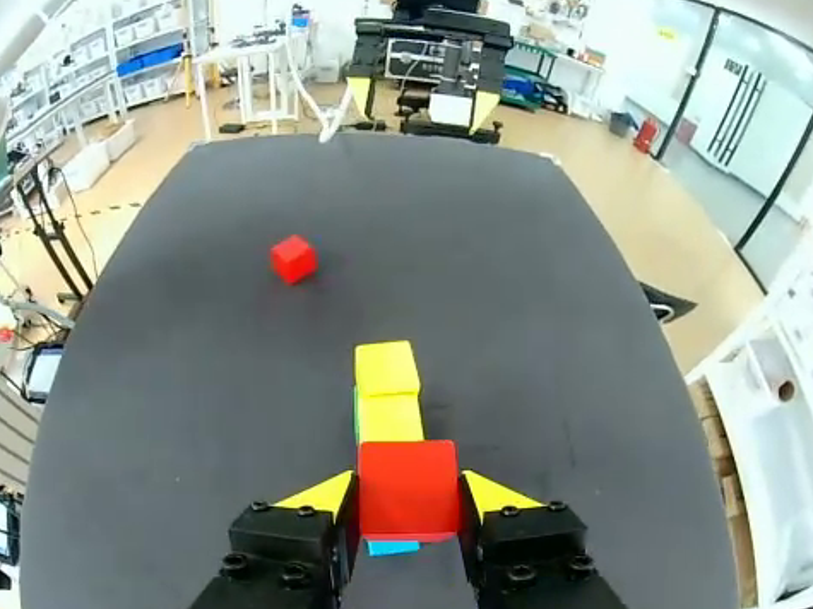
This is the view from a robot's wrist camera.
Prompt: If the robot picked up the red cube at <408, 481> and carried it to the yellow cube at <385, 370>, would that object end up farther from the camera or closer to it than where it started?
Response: farther

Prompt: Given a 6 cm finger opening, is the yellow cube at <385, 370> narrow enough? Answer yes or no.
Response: yes

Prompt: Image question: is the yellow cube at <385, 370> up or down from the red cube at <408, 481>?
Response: up

